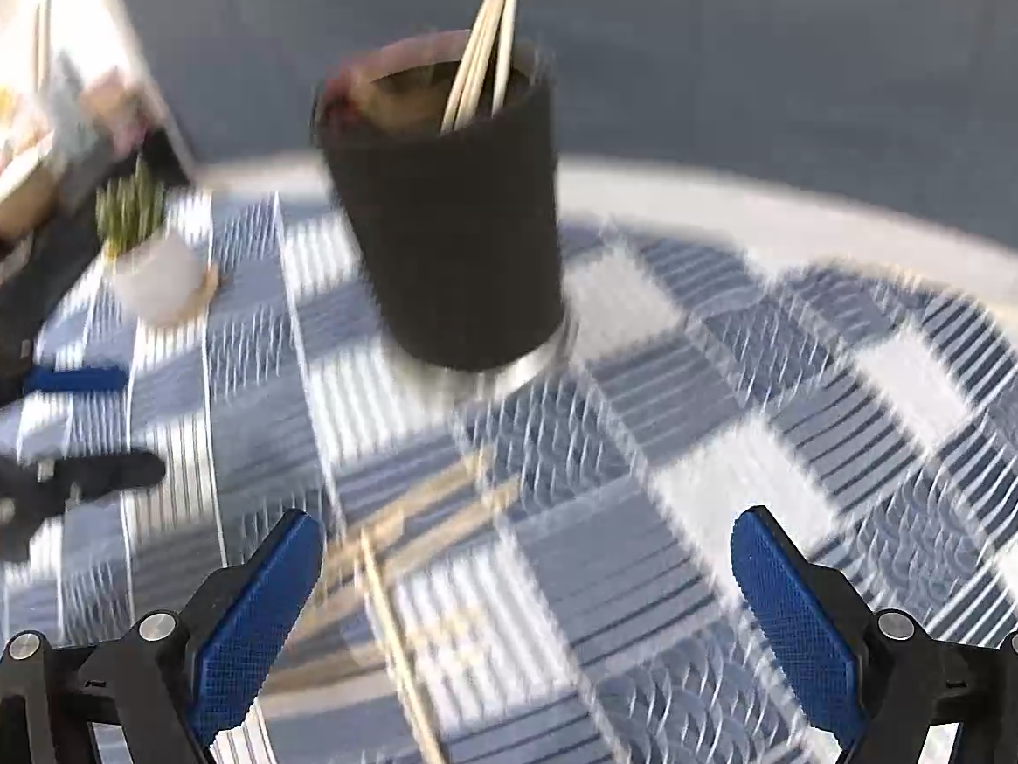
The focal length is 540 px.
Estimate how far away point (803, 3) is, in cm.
25.0
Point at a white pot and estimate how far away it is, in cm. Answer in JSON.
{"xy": [159, 280], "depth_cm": 32.8}
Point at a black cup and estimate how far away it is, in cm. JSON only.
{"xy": [450, 217], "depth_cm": 20.5}
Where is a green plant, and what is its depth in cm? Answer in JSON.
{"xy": [129, 209], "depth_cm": 30.2}
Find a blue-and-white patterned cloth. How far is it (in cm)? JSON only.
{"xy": [634, 753], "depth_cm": 17.9}
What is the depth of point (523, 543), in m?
0.245
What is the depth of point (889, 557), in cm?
21.1
